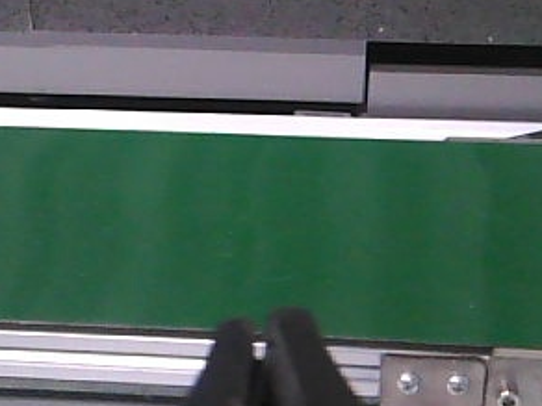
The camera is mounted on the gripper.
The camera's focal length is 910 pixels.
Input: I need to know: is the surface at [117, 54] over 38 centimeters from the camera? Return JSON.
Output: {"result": true}
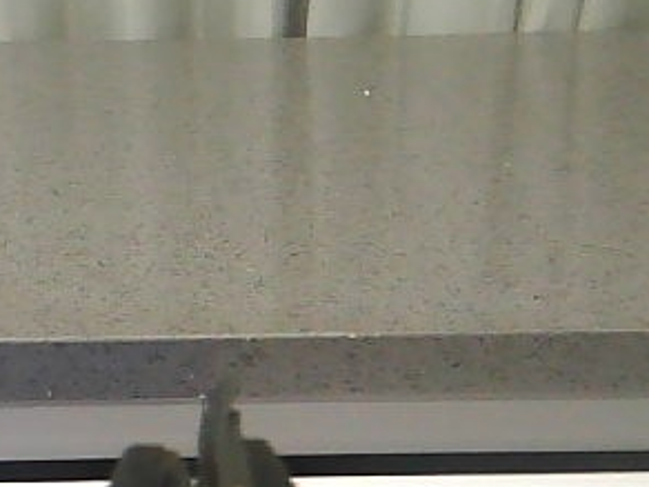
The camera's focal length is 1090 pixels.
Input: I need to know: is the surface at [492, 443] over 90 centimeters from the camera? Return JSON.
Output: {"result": false}
